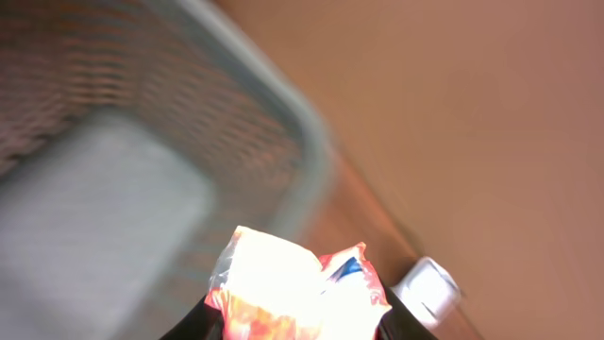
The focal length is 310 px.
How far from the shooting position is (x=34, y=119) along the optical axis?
35.9 cm

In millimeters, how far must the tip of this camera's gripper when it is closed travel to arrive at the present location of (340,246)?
560

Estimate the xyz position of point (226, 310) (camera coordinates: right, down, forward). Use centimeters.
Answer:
(-1.7, 3.1, 6.8)

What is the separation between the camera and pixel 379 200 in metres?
0.729

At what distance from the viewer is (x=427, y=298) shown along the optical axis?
2.100 ft

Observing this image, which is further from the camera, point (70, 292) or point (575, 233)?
point (575, 233)

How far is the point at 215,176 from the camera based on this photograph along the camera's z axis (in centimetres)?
47.7

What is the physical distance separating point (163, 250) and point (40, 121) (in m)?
0.222

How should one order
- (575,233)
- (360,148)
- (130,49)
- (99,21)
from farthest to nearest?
(360,148) → (575,233) → (130,49) → (99,21)

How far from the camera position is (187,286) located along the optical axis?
36.7 centimetres

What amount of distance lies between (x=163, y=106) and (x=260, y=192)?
17.6cm

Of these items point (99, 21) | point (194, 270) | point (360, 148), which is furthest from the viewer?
point (360, 148)

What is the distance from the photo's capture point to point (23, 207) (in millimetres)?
370

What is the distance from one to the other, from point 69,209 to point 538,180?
68.9 centimetres

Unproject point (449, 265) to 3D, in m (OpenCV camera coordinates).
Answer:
(0.359, 0.231, 0.743)

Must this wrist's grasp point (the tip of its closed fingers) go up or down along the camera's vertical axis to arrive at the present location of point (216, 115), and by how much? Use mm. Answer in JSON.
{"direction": "up", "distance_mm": 101}

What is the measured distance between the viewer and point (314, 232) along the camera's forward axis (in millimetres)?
611

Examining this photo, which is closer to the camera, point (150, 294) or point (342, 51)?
point (150, 294)

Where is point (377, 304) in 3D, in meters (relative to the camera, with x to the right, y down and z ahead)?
(0.017, 0.030, 0.068)

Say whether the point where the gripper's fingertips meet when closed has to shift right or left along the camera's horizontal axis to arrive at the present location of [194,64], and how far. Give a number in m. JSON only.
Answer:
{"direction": "left", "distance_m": 0.115}

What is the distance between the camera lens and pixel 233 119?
0.365 metres

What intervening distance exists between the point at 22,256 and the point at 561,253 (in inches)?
32.02

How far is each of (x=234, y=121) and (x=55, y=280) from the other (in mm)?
287

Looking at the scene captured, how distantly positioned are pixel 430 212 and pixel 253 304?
670 mm

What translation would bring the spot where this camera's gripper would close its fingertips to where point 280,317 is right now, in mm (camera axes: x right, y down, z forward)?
(-4, 2, -21)

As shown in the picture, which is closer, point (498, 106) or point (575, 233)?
point (498, 106)

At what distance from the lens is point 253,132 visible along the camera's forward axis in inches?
14.36
